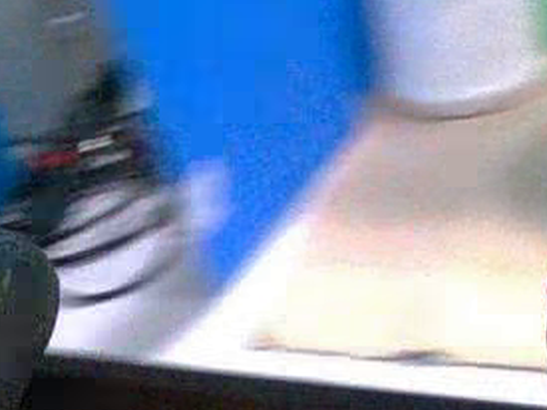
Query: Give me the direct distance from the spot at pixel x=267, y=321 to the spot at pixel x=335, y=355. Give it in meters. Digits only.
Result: 0.045
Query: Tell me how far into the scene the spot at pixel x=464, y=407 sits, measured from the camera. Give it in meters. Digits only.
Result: 0.297
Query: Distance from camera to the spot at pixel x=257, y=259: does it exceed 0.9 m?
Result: no
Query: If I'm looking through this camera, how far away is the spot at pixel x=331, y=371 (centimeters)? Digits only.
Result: 32.8
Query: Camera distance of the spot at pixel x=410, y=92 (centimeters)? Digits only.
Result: 51.1
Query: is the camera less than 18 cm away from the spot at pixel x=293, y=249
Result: no
